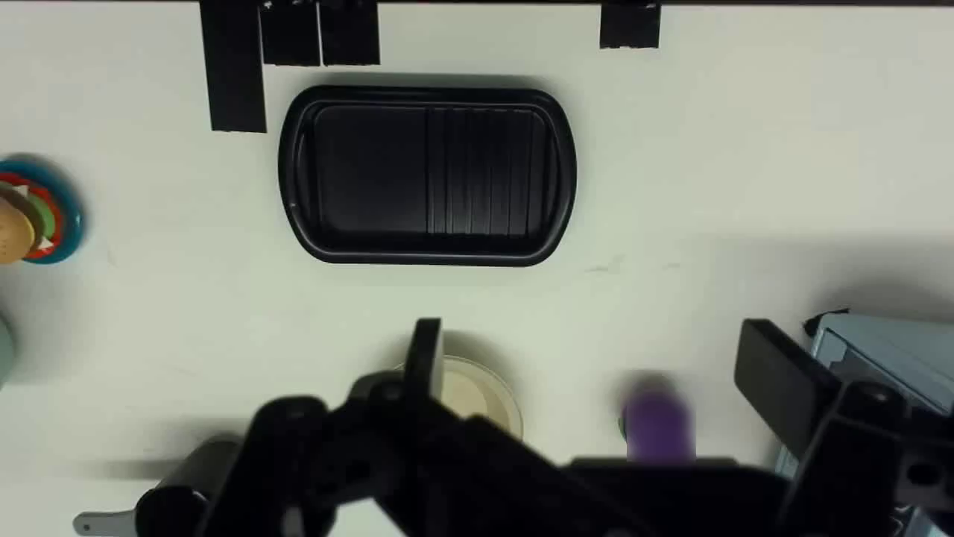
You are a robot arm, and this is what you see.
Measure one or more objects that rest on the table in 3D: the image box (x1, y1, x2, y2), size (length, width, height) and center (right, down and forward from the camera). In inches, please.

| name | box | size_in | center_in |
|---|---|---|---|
| black rectangular tray | [278, 86, 576, 266] | [10.2, 6.2, 0.7] | [-1.8, -3.2, 19.6] |

